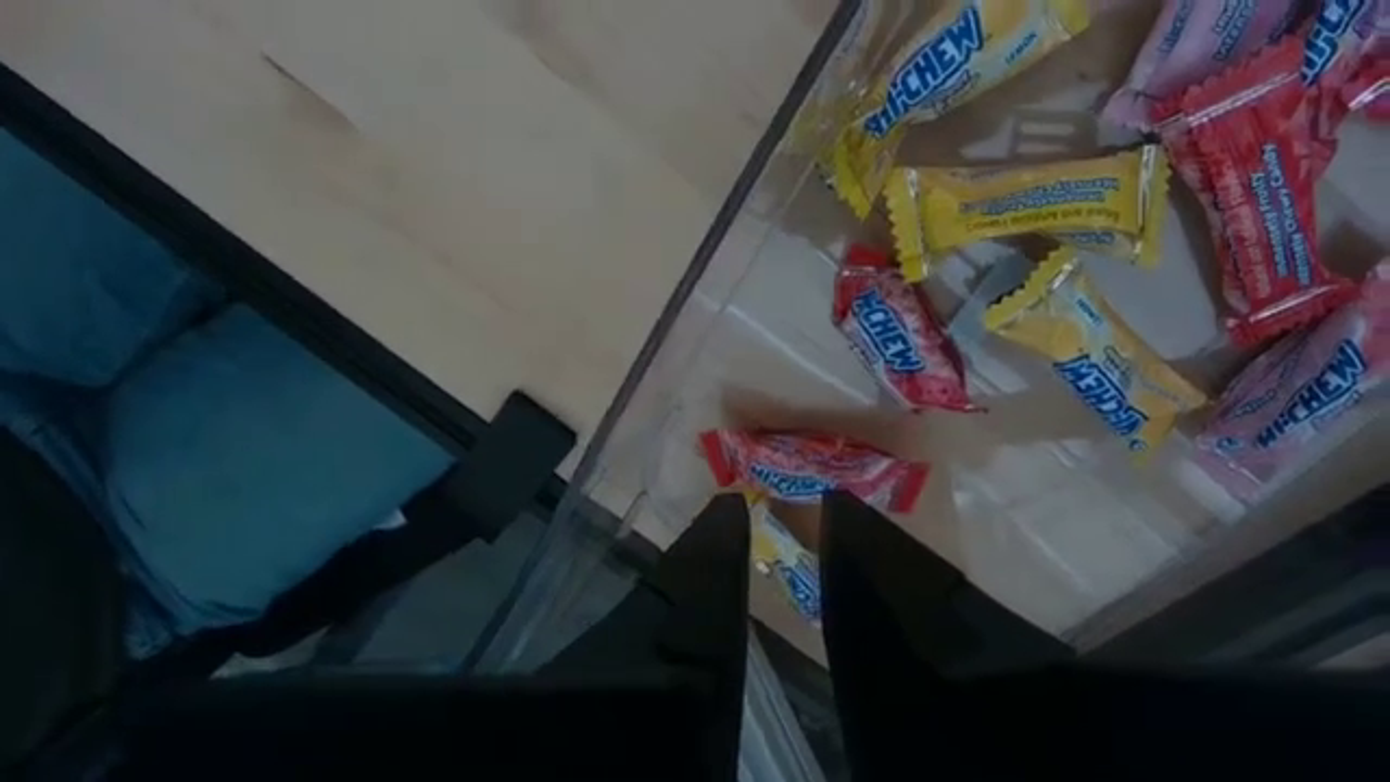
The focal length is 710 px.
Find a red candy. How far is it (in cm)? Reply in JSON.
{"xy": [793, 465], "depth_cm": 19.9}
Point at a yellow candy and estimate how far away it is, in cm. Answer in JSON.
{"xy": [1093, 203], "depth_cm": 15.0}
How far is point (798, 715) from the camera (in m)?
0.227
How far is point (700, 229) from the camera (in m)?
0.186
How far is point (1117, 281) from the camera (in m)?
0.170
